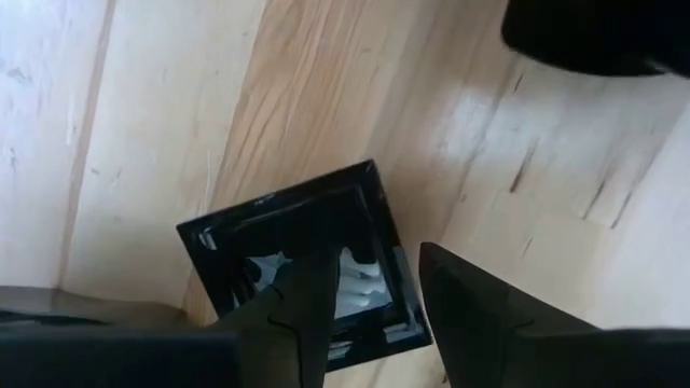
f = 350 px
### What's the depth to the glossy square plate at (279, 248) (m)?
0.106 m.

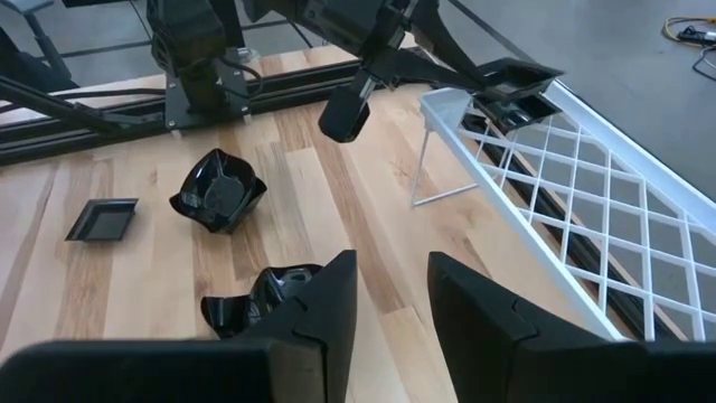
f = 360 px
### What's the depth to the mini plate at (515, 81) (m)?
0.315 m.

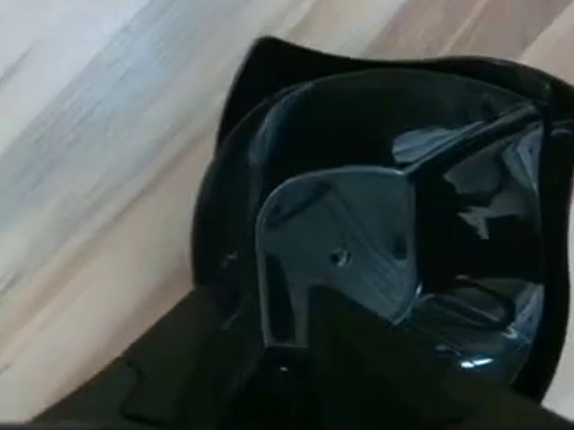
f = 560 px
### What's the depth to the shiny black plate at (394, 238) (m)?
0.117 m.

